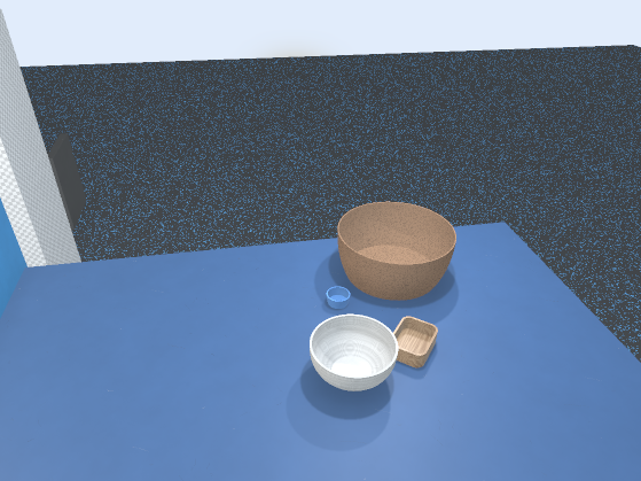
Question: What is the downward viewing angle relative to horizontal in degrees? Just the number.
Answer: 33

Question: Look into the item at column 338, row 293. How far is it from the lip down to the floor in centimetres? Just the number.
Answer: 1.7

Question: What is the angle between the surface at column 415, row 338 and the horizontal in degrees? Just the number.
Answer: 1

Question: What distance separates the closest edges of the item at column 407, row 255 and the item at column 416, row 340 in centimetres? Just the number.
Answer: 6.5

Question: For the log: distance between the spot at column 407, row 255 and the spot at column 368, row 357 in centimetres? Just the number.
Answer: 33.4

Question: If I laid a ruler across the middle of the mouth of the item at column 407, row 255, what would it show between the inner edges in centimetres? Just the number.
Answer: 23.2

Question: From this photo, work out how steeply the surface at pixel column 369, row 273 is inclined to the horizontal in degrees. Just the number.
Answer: 83

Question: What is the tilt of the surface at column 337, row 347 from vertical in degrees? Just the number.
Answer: 46

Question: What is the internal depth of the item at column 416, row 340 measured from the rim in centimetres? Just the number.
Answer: 2.5

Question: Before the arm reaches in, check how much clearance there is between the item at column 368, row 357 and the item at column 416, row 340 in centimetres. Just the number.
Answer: 1.3

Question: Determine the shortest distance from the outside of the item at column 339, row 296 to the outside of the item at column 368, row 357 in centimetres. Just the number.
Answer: 9.2

